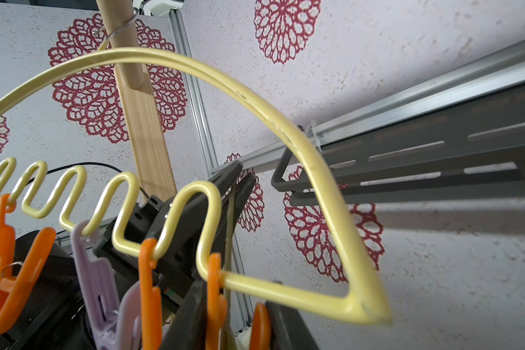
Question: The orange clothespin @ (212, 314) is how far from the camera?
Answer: That's 0.09 m.

